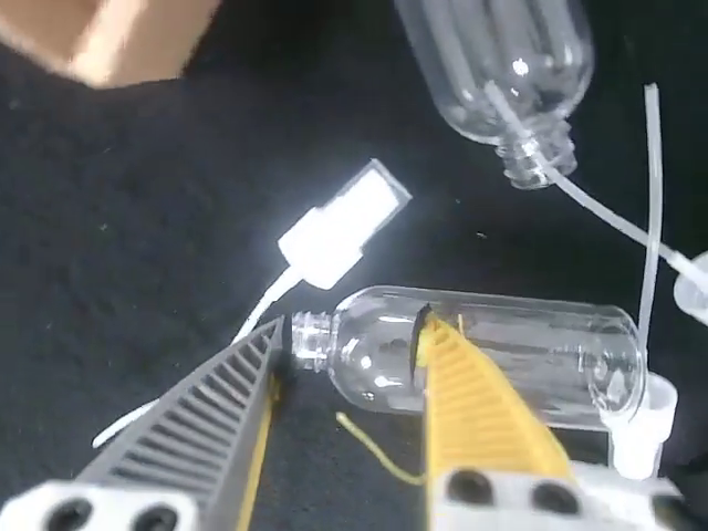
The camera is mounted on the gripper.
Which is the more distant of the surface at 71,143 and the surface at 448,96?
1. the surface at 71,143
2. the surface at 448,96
1.
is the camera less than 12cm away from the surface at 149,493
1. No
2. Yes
2.
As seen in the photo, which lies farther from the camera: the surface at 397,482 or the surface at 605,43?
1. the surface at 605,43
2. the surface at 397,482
2.
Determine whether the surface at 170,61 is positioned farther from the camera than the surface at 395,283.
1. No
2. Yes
1.
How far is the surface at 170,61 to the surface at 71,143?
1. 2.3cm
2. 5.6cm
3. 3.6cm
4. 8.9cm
2.
